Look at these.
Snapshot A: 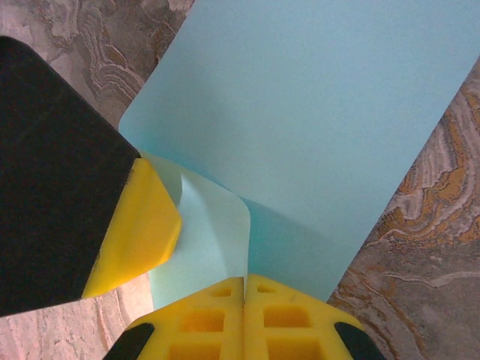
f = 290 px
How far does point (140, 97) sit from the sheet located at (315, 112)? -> They're about 7.1 centimetres apart.
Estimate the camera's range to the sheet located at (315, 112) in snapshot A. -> 9.4 centimetres or so.
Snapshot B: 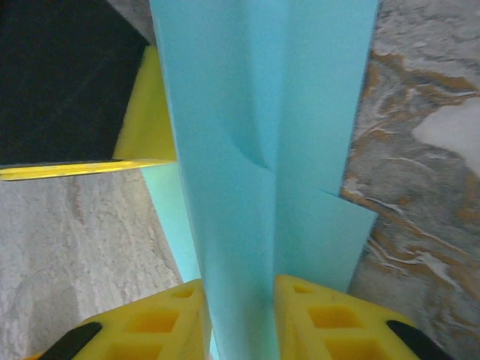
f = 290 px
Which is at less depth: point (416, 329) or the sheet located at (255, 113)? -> Closer: point (416, 329)
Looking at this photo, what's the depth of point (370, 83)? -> The camera is 9.2 centimetres from point (370, 83).
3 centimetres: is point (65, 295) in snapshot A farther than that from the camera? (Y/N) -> Y
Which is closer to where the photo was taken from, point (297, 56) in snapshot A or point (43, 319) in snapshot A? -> Point (297, 56) in snapshot A, by the look of it.
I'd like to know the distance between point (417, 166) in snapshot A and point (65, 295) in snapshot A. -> It comes to 9.6 centimetres.
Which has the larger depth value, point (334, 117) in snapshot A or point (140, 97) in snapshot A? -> I'd go with point (140, 97) in snapshot A.
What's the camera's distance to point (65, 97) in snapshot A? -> Around 6.2 centimetres.
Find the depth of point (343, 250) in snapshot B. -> It's roughly 8.8 centimetres from the lens.
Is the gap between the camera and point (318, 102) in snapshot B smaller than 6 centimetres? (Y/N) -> N
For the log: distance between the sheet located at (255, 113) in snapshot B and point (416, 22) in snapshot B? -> About 5.6 centimetres apart.
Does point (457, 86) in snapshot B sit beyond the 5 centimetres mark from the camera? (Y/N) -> Y
